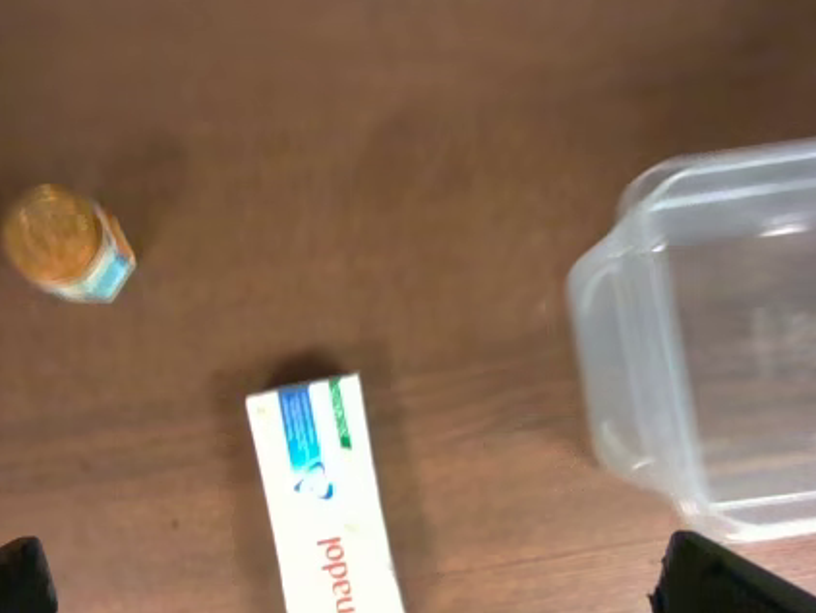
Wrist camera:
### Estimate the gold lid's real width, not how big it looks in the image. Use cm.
3.9

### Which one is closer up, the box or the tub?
box

